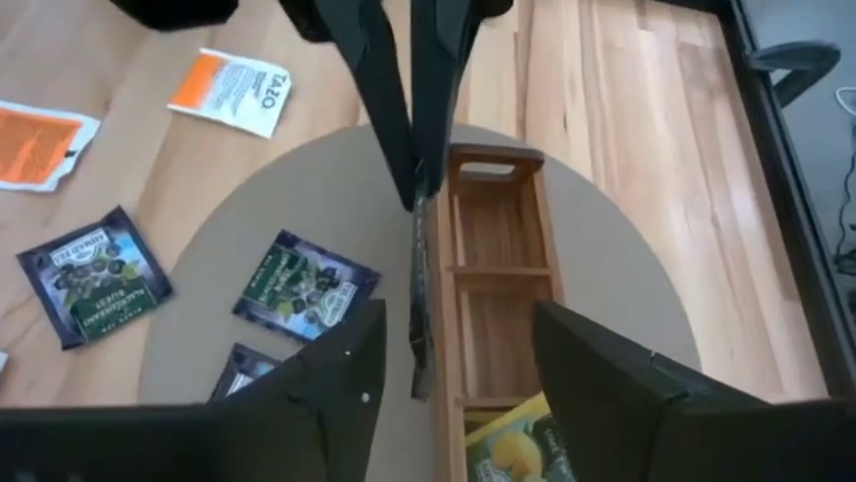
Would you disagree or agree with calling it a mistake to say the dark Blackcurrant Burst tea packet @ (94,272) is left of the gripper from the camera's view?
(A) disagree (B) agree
A
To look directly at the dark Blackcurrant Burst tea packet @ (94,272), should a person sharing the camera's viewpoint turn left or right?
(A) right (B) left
B
